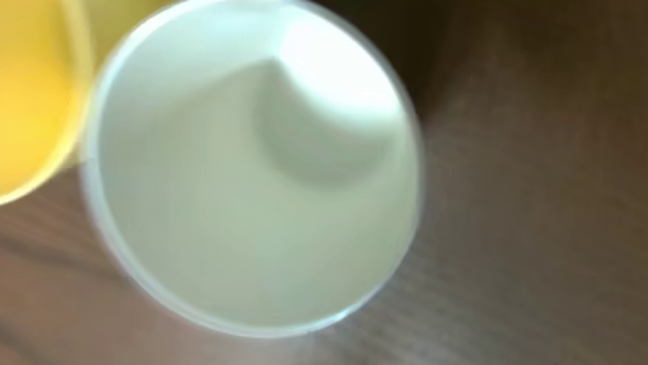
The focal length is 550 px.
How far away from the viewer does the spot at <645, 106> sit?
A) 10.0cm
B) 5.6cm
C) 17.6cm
C)
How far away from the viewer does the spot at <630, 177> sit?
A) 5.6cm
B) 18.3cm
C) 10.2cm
B)
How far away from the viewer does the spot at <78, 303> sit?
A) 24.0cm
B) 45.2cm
A)
